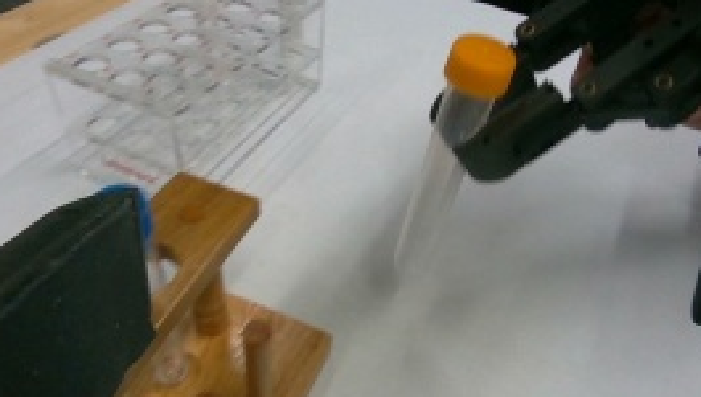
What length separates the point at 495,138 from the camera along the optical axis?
0.628ft

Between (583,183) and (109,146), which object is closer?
(109,146)

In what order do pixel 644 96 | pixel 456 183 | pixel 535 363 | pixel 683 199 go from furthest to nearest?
pixel 683 199
pixel 535 363
pixel 456 183
pixel 644 96

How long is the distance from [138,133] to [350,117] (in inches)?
5.71

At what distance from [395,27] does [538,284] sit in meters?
0.282

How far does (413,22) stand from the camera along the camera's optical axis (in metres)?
0.506

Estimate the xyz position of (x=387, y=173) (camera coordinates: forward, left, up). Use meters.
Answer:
(0.360, -0.023, 0.016)

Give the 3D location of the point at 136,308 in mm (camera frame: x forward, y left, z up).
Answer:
(86, 32, -16)

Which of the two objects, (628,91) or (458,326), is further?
(458,326)

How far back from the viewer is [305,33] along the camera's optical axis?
0.426m

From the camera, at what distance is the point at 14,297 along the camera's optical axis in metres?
0.061

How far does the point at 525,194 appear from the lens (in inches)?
13.96

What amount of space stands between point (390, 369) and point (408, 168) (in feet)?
0.468

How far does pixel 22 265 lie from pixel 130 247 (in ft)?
0.063

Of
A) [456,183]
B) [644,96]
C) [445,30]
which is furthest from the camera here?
[445,30]

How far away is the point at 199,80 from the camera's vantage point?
298 millimetres

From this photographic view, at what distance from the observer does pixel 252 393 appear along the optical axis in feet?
0.692

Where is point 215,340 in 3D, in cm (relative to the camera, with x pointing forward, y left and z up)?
(25.0, 5.8, -6.1)

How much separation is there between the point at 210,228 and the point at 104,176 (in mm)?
160

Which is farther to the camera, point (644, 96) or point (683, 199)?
point (683, 199)

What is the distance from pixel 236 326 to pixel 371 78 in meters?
0.245

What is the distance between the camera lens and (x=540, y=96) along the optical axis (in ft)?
0.622

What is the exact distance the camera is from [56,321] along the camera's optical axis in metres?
0.068
